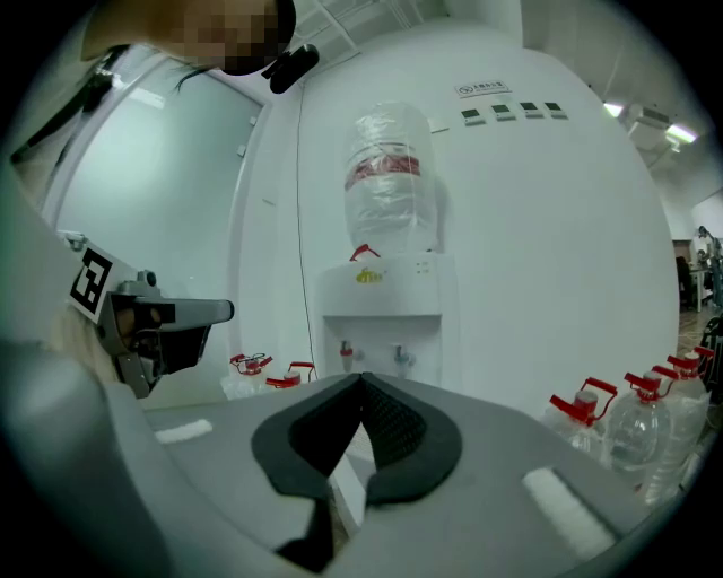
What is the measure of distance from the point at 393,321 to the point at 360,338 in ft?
0.282

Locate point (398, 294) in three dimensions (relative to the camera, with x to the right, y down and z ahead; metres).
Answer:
(0.062, 0.013, 0.292)

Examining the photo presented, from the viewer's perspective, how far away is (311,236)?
821 millimetres

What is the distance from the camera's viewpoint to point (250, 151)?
0.837m

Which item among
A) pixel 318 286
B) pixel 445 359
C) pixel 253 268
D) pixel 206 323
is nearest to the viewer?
pixel 206 323

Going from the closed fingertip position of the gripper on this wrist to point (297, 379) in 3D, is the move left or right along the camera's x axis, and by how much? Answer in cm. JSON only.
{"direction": "left", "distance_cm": 21.9}

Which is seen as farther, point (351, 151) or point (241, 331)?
point (241, 331)

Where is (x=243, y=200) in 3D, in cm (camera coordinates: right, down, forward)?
(-70.4, -51.1, 83.0)

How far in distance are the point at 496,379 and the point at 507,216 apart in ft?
1.698

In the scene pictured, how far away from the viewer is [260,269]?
90.2 centimetres

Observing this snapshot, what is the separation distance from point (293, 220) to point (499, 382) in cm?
118.1

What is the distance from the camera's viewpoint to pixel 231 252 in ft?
2.532

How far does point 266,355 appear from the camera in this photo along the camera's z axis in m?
0.851

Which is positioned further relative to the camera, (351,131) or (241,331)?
(241,331)

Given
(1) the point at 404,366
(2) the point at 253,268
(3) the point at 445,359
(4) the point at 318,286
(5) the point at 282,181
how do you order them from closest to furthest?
(3) the point at 445,359, (1) the point at 404,366, (4) the point at 318,286, (2) the point at 253,268, (5) the point at 282,181

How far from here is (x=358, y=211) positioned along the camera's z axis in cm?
39.7

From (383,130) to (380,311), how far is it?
0.476 meters

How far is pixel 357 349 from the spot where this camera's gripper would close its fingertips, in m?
0.272

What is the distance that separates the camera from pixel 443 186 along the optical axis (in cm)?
53.4

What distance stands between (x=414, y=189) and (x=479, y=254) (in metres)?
0.300

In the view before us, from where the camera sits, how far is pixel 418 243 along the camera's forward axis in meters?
0.395

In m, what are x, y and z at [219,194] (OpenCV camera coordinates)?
(-0.813, -0.524, 0.735)

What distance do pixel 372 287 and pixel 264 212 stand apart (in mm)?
1004

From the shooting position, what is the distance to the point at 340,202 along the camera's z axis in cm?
74.3

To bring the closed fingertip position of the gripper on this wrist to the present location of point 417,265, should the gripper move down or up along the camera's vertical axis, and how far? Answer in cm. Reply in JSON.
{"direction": "up", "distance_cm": 8.8}

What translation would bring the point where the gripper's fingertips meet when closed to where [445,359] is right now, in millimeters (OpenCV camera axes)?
(144, 68, 147)

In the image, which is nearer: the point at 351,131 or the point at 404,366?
the point at 404,366
